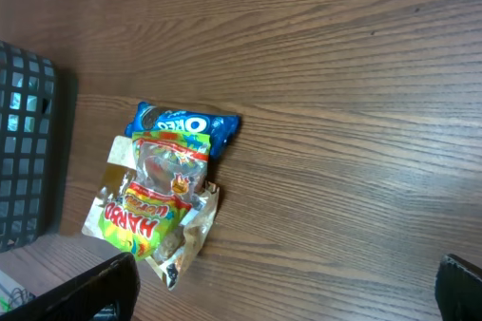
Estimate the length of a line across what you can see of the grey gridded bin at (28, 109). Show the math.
Real size ≈ 33.9 cm
Opposite edges: (29, 52), (29, 242)
Size in the image = 242 − 52 = 190 px
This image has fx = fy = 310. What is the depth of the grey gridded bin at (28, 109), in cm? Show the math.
Depth = focal length × real size / size in the image = 310 × 33.9 / 190 = 55.3 cm
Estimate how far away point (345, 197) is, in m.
0.33
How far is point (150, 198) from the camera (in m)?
0.37
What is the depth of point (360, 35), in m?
0.33
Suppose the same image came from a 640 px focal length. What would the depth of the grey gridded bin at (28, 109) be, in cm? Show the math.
Depth = focal length × real size / size in the image = 640 × 33.9 / 190 = 114.2 cm
